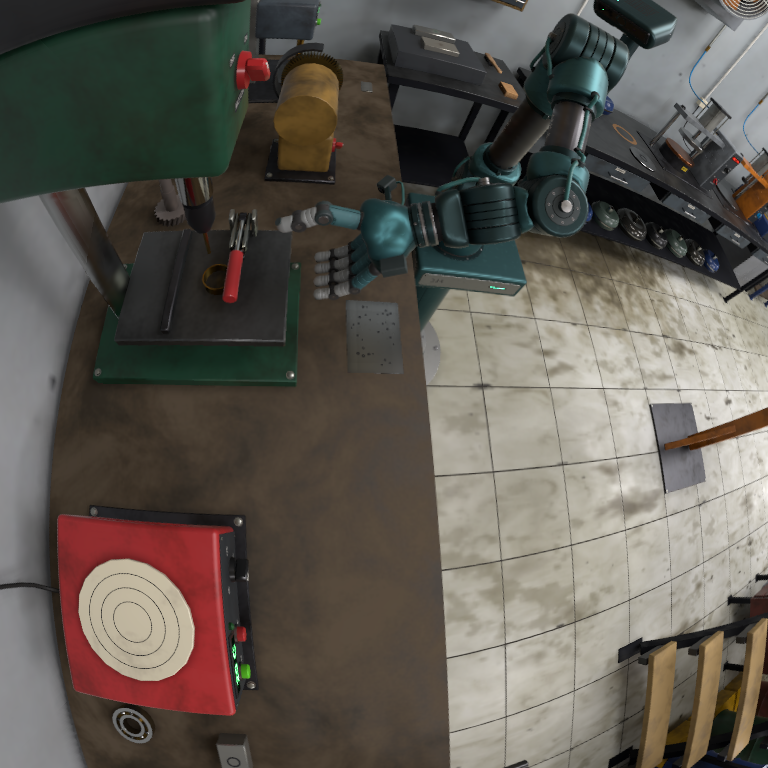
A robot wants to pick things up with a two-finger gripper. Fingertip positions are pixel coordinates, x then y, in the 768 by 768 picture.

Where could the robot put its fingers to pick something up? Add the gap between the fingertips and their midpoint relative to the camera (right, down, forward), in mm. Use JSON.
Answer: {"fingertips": [[224, 261], [251, 261]], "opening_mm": 45, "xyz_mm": [-235, -197, 575]}

